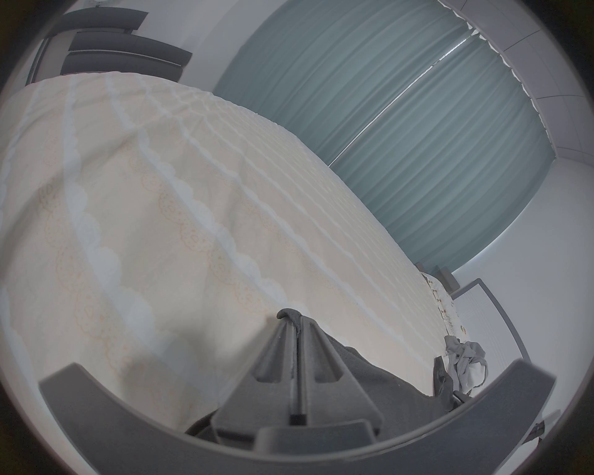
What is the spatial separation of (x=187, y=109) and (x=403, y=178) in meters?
1.559

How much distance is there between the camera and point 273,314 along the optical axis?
107 mm

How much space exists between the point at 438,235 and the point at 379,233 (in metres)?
1.220

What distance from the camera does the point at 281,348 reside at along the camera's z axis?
63 mm

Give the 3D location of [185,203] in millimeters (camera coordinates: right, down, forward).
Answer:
(-88, -27, 110)

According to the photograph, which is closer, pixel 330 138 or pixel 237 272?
pixel 237 272

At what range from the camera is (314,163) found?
0.672 metres

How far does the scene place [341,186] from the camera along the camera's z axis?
2.531 feet

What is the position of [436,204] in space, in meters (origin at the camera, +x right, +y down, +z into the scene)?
(1.313, -0.313, 1.188)

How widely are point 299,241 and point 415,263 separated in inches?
72.18

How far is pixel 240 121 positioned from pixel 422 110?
1.571 meters

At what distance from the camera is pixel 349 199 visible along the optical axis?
67.1 cm

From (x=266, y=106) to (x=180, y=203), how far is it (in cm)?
184.5

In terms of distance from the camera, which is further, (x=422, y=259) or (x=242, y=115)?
(x=422, y=259)

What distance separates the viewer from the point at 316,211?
0.284m

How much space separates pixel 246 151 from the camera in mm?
255

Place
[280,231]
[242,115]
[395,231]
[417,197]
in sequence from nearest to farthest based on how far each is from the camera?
[280,231]
[242,115]
[417,197]
[395,231]

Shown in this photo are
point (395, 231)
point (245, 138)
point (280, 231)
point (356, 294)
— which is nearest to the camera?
point (280, 231)

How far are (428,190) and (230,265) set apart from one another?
5.576 feet

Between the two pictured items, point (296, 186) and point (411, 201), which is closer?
point (296, 186)

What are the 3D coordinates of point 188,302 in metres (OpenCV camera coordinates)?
(-0.060, 0.036, 0.075)

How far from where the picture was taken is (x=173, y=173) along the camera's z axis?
0.117 m

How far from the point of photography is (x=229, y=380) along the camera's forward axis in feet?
0.203
